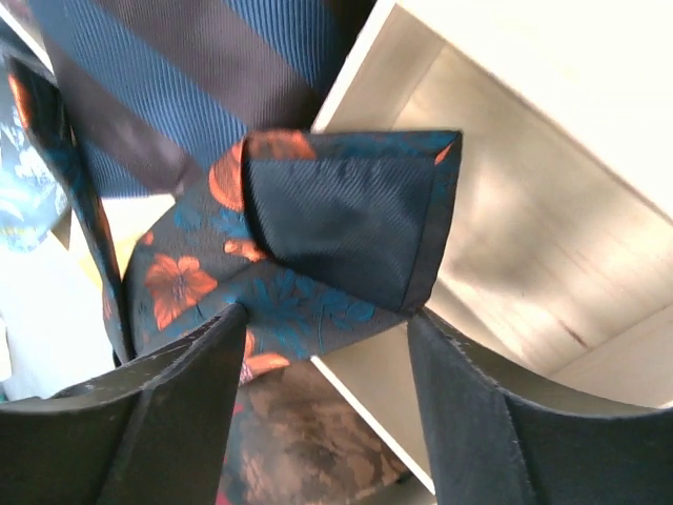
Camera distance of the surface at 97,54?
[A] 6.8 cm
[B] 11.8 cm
B
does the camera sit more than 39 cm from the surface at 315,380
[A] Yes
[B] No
B
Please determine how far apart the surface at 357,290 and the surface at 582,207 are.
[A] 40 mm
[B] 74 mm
B
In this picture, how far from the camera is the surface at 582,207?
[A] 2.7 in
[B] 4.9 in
B
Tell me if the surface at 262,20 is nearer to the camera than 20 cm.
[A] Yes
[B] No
A
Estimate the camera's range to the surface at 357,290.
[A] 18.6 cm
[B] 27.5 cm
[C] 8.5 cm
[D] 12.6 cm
D
